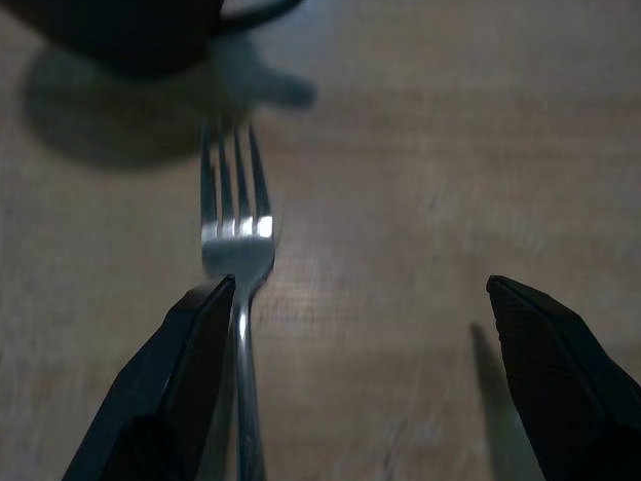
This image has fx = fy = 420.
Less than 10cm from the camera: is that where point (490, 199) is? no
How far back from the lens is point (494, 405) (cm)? 11.3cm
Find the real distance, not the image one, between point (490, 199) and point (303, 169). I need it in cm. 6.3cm
